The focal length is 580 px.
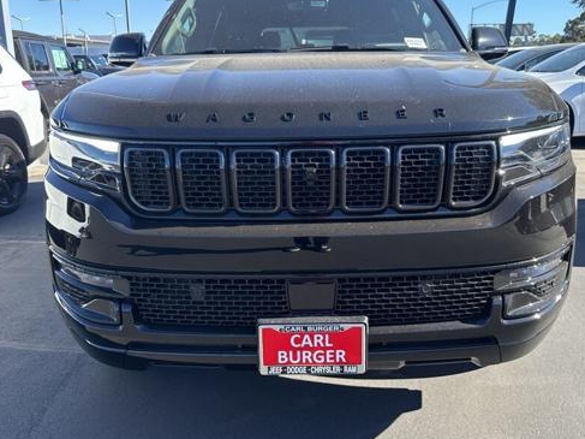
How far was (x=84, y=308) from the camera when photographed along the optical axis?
215cm

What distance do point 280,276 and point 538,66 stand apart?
963 centimetres

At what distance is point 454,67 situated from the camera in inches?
97.9

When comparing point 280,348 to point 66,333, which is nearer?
point 280,348

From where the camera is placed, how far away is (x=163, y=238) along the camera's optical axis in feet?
6.37

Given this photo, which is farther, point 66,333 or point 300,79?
point 66,333

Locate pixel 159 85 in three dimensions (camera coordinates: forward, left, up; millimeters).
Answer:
(2263, 515, 516)

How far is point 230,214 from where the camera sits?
6.48ft

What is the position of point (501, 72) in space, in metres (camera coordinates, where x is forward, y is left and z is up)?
(2.49, -0.91, 0.63)

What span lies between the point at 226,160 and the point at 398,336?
84 centimetres

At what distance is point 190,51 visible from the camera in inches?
129

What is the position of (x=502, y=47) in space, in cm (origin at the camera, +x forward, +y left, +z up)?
(361, -132, 108)

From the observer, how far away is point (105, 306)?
2093 millimetres

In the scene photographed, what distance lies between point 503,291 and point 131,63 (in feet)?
8.47

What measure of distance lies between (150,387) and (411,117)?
1858mm

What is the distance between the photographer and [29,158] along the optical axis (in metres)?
6.49

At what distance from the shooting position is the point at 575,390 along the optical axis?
2723 millimetres

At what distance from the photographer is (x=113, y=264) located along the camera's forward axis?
2.01 meters

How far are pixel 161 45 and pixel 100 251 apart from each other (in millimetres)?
1790

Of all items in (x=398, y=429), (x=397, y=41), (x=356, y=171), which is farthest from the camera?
(x=397, y=41)

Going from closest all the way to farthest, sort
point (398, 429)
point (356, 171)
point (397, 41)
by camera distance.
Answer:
point (356, 171)
point (398, 429)
point (397, 41)

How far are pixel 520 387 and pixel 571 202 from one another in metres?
1.07

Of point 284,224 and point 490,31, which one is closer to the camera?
point 284,224
